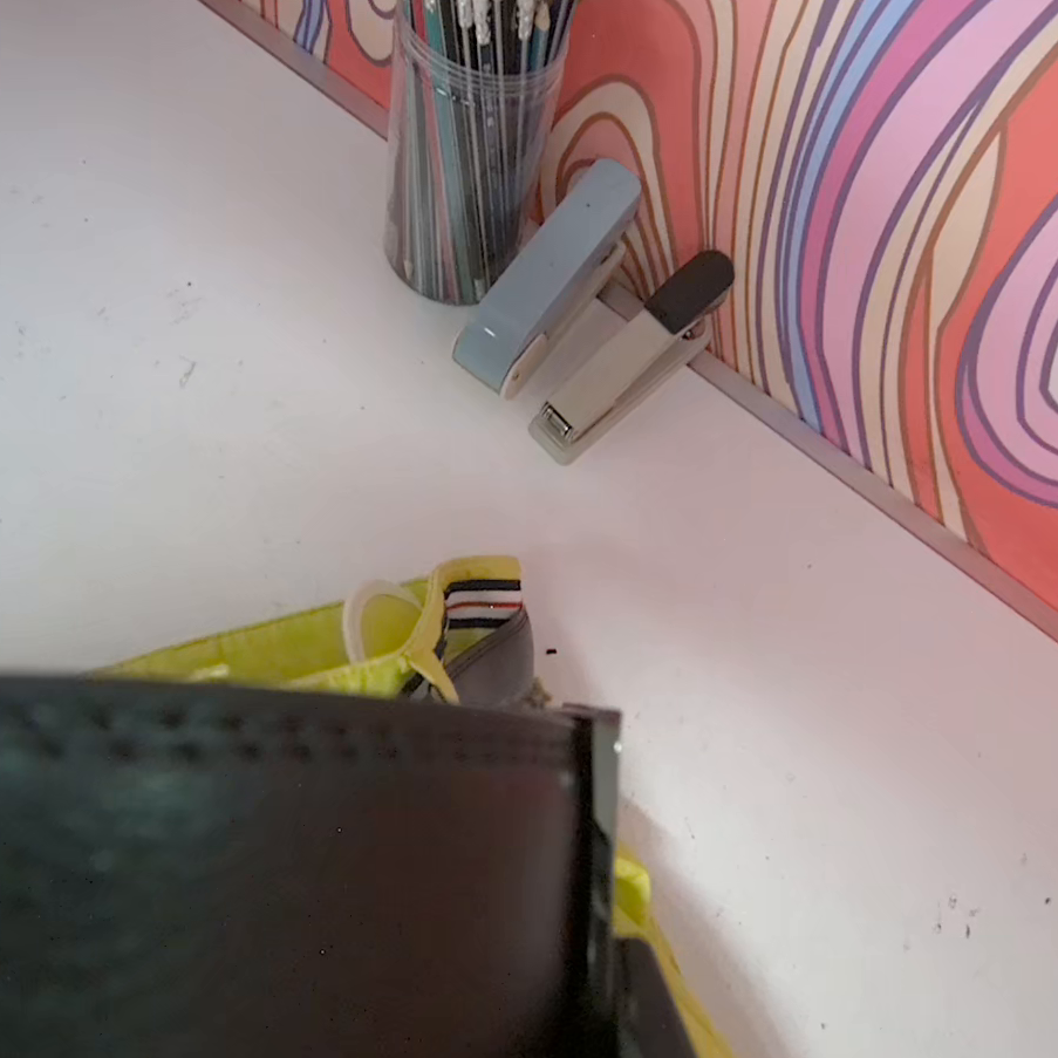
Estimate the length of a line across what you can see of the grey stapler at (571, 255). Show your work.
Physical size: about 15.4 cm
Opposite edges: (474, 375), (635, 177)
Apparent size = sqrt((635 - 474)^2 + (375 - 177)^2) = 255 px
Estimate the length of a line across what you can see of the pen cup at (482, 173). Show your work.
Physical size: about 7.9 cm
Opposite edges: (390, 152), (534, 186)
Apparent size = sqrt((534 - 390)^2 + (186 - 152)^2) = 148 px
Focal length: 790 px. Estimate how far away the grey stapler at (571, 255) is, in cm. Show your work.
Distance from the camera = focal length * physical size / apparent size = 790 * 15.4 / 255 = 47.7 cm
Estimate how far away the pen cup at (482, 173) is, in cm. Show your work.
Distance from the camera = focal length * physical size / apparent size = 790 * 7.9 / 148 = 42.2 cm
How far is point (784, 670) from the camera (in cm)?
45.7
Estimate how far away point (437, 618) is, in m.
0.377
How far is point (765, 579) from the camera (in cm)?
47.7
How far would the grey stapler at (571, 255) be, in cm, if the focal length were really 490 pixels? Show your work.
Distance from the camera = focal length * physical size / apparent size = 490 * 15.4 / 255 = 29.6 cm
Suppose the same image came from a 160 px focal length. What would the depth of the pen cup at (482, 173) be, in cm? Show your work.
Distance from the camera = focal length * physical size / apparent size = 160 * 7.9 / 148 = 8.5 cm
